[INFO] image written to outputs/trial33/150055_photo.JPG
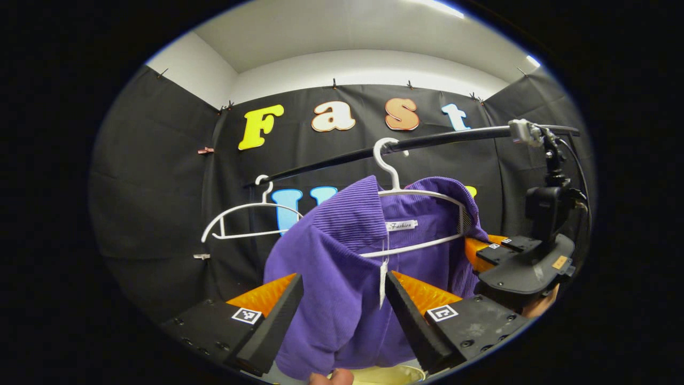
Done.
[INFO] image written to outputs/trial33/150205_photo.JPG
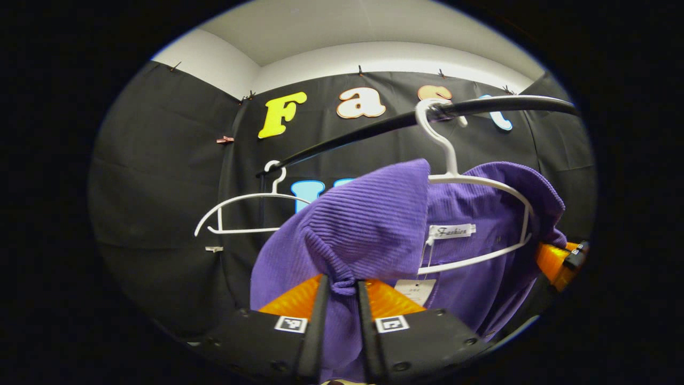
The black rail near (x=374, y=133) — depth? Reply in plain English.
The camera is 19.5 centimetres from the black rail near (x=374, y=133).

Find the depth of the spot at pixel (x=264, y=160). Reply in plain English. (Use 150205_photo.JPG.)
It's 81.3 centimetres away.

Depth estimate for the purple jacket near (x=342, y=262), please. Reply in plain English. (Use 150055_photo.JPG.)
It's 21.4 centimetres away.

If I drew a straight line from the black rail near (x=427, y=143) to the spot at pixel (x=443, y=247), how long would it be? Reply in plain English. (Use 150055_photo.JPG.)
roughly 20.1 centimetres

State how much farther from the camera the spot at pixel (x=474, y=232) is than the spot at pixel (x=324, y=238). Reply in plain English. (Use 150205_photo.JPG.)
Close to 2.8 centimetres.

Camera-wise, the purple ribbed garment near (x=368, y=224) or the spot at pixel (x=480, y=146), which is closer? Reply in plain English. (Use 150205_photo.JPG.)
The purple ribbed garment near (x=368, y=224) is closer.

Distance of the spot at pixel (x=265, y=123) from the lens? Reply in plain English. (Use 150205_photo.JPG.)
Maybe 83.4 centimetres.

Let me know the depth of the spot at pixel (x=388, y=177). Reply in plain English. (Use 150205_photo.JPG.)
Its depth is about 12.4 centimetres.

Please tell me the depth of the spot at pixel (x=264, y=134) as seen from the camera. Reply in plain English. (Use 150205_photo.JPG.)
Estimated at 82.7 centimetres.

